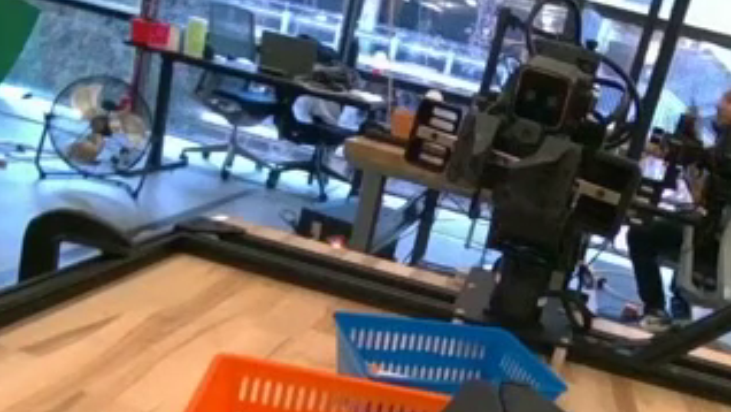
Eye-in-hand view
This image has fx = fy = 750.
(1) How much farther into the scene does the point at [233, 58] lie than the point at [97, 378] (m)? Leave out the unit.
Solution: 3.74
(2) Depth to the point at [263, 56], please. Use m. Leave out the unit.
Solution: 3.97
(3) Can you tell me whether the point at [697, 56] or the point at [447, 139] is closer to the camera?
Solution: point at [447, 139]
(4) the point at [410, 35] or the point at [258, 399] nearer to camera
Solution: point at [258, 399]
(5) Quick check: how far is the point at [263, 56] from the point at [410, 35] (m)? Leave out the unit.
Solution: 0.77
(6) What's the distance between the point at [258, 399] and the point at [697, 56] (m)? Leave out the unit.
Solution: 3.85
